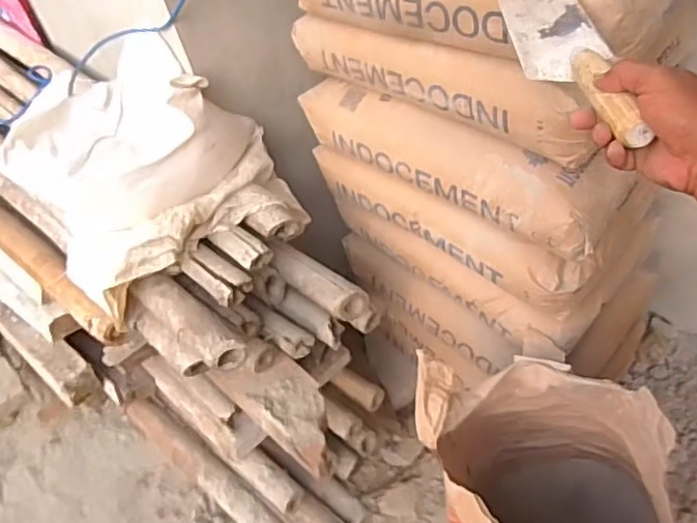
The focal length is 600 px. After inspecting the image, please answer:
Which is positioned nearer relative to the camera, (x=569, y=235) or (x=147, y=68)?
(x=569, y=235)

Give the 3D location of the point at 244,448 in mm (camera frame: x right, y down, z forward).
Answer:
(-169, 327, 1196)

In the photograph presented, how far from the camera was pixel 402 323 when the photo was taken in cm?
135.9

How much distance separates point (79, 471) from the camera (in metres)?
1.710

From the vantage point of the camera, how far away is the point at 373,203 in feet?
3.586

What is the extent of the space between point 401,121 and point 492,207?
0.210m

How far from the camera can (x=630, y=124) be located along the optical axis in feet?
1.297

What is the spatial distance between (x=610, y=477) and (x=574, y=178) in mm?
652

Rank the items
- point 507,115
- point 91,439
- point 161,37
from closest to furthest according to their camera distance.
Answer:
point 507,115, point 161,37, point 91,439

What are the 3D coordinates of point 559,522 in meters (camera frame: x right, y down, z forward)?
(0.406, 0.491, 1.144)

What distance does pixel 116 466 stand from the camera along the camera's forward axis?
166.2 centimetres

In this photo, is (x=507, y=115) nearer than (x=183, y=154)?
Yes

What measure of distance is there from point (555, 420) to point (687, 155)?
2.589ft

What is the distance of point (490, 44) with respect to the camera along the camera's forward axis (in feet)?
2.318

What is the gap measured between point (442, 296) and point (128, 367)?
25.45 inches

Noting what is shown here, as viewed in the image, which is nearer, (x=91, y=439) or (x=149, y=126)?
(x=149, y=126)

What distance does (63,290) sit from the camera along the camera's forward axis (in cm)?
119.0

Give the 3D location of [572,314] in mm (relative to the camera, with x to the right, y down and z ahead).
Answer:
(362, 86, 928)

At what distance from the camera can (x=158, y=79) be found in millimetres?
1103

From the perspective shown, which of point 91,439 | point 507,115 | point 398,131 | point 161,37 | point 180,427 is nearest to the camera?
point 507,115

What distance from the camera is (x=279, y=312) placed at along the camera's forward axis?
1108 mm

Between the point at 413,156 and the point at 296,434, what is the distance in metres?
0.472

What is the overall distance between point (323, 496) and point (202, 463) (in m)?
0.247
